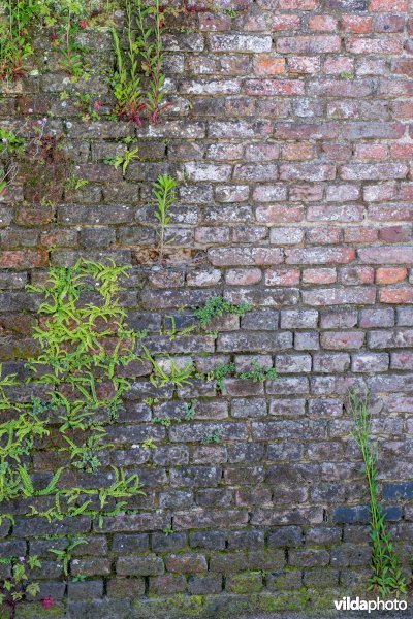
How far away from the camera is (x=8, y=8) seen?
219cm

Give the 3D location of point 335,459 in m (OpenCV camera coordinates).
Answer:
(0.55, 0.64, 2.43)

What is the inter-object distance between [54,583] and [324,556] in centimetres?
115

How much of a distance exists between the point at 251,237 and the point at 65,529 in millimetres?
1435

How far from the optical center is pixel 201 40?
2252 mm

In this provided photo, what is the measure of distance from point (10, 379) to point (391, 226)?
1690 mm

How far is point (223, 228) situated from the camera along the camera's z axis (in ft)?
7.63

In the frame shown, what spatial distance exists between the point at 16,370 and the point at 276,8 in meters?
1.79

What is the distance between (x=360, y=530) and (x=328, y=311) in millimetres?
964

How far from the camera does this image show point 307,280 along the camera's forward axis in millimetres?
2361

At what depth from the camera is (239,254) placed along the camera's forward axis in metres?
2.34

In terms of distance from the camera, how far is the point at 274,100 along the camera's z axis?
229cm

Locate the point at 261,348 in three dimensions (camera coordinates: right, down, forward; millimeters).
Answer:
(232, 162, 2383)

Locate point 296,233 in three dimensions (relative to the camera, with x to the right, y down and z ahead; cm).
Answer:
(37, -31, 234)

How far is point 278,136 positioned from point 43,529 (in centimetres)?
188

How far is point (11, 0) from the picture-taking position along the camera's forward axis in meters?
2.18

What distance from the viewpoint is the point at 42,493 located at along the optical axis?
234cm

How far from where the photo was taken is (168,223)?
2.31 m
